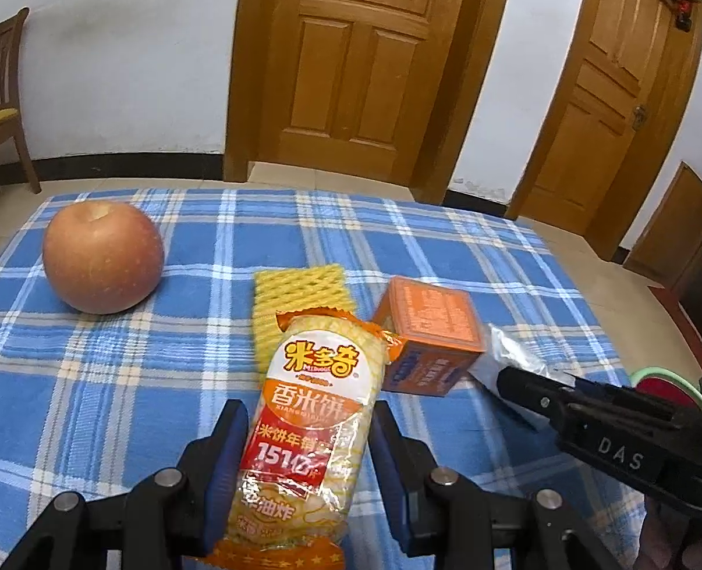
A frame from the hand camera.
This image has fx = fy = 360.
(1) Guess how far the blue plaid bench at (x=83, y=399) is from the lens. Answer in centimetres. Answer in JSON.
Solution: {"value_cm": 13.8}
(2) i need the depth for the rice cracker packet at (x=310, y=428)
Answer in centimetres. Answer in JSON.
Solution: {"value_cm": 10.2}
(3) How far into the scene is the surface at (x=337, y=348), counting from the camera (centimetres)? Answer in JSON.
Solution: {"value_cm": 11.9}
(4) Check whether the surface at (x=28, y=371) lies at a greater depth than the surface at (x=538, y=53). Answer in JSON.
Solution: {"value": false}
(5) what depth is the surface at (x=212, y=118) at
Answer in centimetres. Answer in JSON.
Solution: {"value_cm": 125.8}
